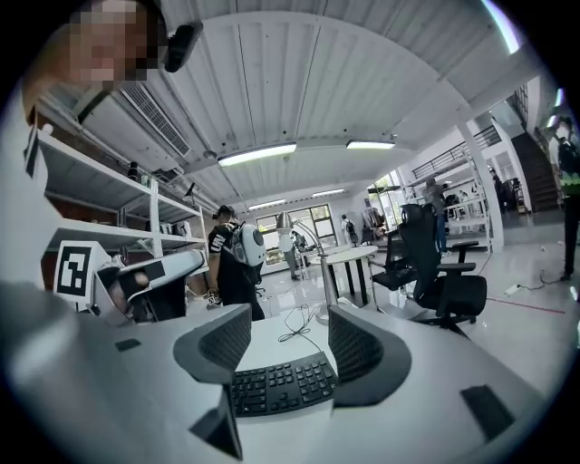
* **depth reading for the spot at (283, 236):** 44 centimetres
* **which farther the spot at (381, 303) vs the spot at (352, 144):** the spot at (352, 144)
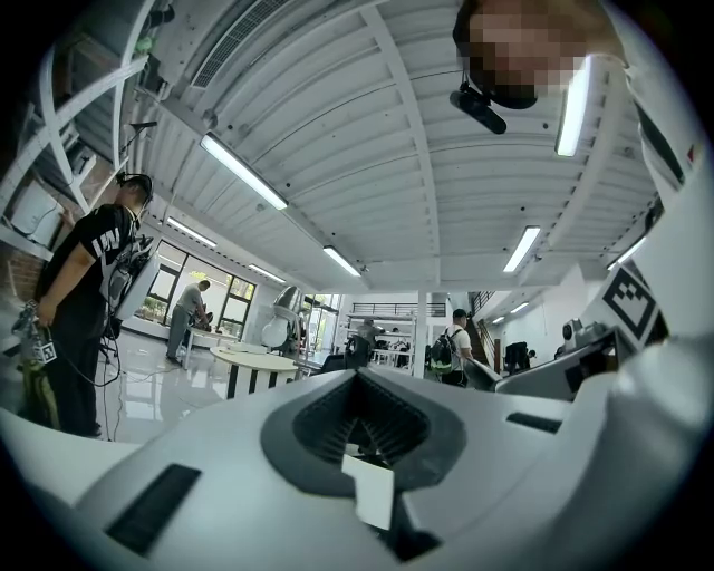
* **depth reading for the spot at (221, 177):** 174 centimetres
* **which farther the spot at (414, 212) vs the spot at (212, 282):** the spot at (212, 282)
